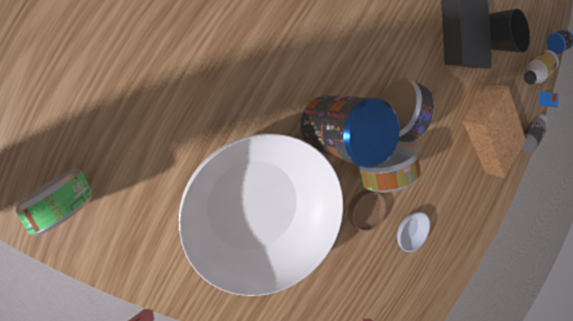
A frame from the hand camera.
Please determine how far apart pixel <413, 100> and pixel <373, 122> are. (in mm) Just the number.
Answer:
101
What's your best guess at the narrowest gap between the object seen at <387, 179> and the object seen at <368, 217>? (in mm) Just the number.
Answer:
20
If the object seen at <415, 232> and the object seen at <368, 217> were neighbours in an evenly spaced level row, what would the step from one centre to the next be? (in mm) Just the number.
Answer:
110
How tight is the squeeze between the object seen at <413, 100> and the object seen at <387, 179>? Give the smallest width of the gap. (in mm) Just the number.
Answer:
6
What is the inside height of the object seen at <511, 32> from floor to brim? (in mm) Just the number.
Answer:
73
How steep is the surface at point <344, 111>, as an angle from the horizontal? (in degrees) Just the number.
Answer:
89
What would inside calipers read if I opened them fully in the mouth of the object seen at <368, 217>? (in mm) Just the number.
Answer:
57
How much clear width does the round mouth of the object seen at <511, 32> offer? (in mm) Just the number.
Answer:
80
